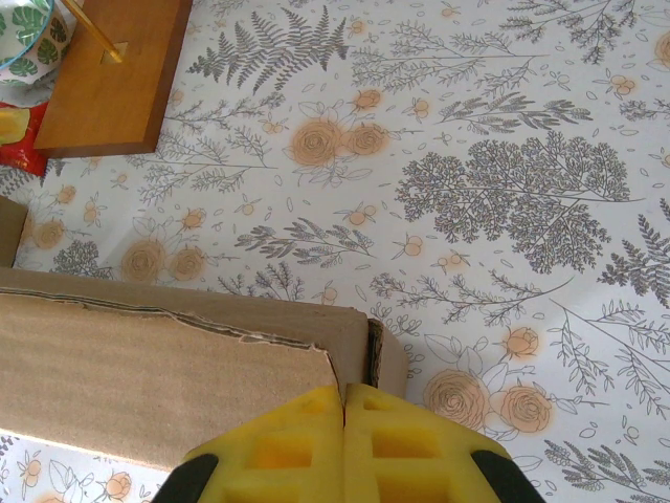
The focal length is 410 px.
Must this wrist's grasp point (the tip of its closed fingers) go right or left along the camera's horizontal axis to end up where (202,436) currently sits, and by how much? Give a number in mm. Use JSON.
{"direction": "left", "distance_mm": 36}

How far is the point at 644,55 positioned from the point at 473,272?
0.213 m

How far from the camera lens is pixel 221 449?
2.58 inches

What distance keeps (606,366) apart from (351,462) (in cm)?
24.4

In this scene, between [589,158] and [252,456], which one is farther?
[589,158]

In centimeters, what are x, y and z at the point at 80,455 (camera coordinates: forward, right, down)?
(29.2, -18.7, 14.7)

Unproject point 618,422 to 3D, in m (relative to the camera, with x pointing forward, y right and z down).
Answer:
(0.232, 0.161, 0.099)

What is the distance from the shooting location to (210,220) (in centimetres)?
33.3

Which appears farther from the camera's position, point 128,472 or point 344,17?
point 344,17

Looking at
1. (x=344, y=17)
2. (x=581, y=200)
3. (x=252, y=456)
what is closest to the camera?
(x=252, y=456)

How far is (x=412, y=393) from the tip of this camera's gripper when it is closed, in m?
0.182

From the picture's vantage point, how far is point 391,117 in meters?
0.329

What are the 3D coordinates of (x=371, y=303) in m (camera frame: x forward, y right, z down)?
(0.284, 0.023, 0.036)

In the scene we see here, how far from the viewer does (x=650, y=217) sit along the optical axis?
264 mm

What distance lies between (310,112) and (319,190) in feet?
0.247

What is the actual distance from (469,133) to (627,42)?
0.139 metres

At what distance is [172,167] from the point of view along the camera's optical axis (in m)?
0.359

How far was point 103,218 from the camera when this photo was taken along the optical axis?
357 millimetres

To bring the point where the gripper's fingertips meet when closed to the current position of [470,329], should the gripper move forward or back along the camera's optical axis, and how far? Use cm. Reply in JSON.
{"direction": "forward", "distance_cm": 17.2}

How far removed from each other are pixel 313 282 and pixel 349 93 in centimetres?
16.5

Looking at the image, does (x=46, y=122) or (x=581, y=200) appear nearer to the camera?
(x=581, y=200)

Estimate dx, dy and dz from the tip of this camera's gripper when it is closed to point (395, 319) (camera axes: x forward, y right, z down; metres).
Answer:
(0.184, 0.037, 0.010)

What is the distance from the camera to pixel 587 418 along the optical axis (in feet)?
0.775

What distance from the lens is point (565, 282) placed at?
26.3 cm

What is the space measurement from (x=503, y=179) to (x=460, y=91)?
8.4cm

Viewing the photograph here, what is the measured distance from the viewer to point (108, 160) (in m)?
0.377

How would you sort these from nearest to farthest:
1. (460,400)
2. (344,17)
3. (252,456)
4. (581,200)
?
(252,456), (460,400), (581,200), (344,17)
